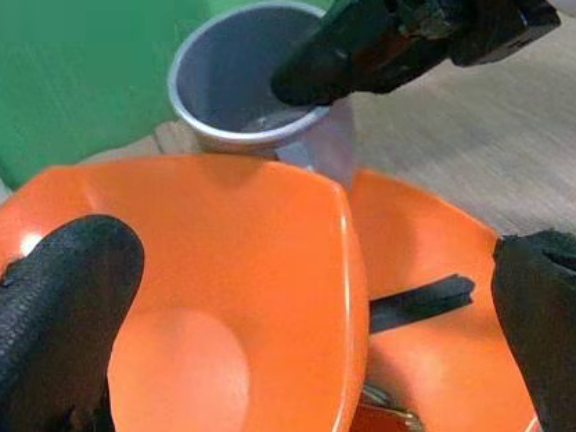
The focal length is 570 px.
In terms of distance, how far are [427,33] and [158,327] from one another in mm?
168

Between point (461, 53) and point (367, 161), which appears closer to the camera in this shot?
point (461, 53)

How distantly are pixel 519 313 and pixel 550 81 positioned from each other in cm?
31.7

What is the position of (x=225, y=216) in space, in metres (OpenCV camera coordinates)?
(-0.027, 0.000, 0.241)

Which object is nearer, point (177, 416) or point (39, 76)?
point (177, 416)

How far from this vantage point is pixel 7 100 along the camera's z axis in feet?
1.18

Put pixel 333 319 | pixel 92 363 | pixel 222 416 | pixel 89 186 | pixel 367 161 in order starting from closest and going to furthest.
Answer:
1. pixel 92 363
2. pixel 333 319
3. pixel 222 416
4. pixel 89 186
5. pixel 367 161

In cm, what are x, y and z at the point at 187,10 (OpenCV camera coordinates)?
(-6.8, -13.9, 37.5)

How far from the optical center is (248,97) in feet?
0.94

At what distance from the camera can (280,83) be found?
0.24 metres

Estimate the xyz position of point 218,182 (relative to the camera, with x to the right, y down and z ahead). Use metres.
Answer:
(-0.030, -0.015, 0.242)

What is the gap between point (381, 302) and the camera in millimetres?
257

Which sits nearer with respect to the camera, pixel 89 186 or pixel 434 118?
pixel 89 186

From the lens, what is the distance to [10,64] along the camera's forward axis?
348 mm

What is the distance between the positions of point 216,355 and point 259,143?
0.294 feet

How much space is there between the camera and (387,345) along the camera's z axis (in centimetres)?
24.5

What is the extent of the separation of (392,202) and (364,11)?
121 mm

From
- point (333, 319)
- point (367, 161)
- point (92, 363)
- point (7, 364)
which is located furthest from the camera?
point (367, 161)

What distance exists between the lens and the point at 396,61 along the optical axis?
8.08 inches

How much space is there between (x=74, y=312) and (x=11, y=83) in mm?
335

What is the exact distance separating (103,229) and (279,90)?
0.16 meters

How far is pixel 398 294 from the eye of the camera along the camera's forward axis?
0.848 feet

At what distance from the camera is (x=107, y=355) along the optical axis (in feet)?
0.29
